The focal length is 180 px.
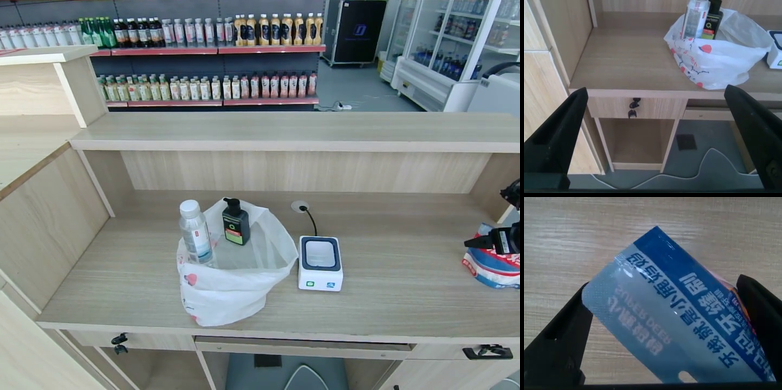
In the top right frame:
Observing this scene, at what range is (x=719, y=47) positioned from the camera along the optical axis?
437 millimetres

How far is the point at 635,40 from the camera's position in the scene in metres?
0.609

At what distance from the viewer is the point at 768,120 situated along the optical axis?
9.8 centimetres

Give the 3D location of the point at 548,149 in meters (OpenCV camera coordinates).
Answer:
(-0.047, 0.024, 0.077)

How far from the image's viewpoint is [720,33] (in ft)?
2.074

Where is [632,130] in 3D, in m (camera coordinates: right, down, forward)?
(-0.121, 0.200, 1.022)

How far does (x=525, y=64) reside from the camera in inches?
15.11

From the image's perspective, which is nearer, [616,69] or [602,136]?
[616,69]

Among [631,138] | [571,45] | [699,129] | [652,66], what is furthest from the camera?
[699,129]

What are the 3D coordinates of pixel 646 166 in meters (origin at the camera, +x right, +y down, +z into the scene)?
(-0.037, 0.382, 0.954)

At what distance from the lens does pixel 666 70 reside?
51.6 cm

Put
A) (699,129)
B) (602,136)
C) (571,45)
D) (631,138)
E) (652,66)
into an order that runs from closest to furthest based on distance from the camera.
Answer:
(571,45)
(652,66)
(602,136)
(631,138)
(699,129)

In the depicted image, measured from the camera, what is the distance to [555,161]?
8.1 centimetres

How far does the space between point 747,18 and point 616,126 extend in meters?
0.772

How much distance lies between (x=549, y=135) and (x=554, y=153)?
0.53 inches

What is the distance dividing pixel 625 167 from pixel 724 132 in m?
0.691

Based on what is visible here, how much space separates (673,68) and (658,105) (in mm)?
115

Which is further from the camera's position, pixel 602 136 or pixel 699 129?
pixel 699 129

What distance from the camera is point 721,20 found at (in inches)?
23.61

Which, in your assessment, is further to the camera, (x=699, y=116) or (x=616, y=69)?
(x=699, y=116)

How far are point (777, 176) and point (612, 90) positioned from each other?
405 millimetres

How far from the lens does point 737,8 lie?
0.781 metres

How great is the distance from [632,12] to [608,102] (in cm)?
45.4
